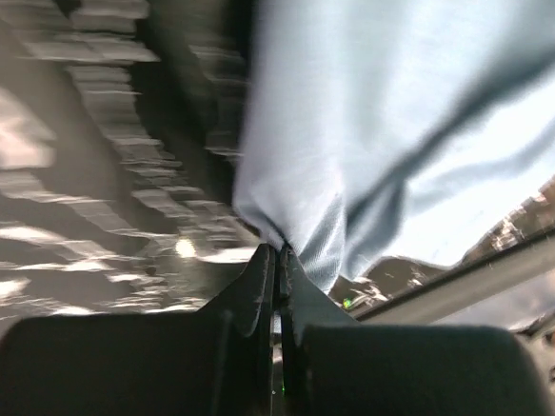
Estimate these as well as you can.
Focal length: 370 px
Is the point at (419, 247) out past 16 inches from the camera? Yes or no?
No.
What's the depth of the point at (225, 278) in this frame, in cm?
Around 21.2 centimetres.
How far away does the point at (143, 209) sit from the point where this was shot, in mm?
Around 147 millimetres.
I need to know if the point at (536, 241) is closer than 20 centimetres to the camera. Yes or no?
No.
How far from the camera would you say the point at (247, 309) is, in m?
Around 0.084 metres.
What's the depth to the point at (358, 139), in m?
Around 0.153 metres.
